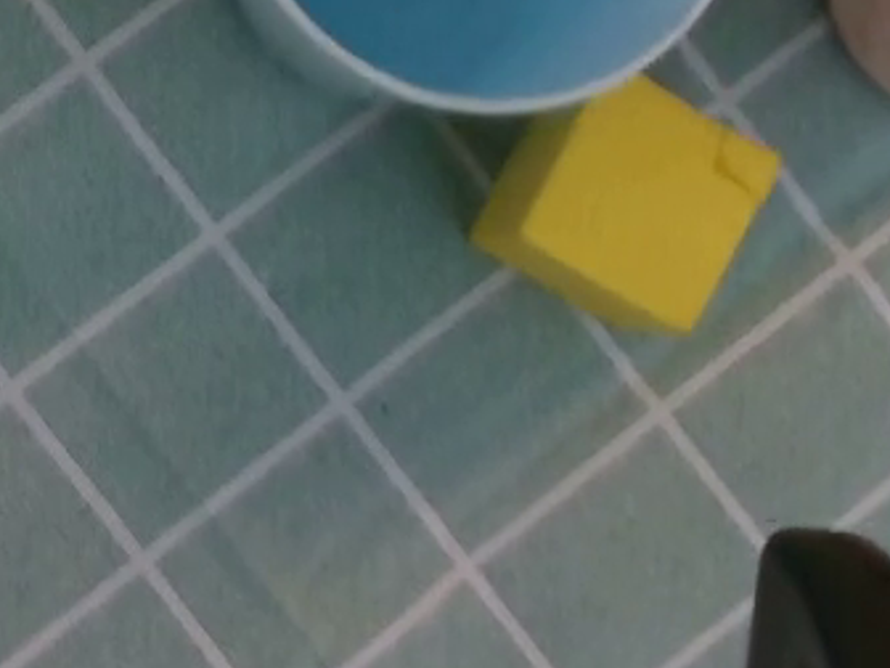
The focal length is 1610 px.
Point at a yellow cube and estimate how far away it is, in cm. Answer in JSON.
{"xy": [629, 197], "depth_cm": 27.5}
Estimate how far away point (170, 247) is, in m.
0.300
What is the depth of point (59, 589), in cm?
29.6
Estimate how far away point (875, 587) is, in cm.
10.3
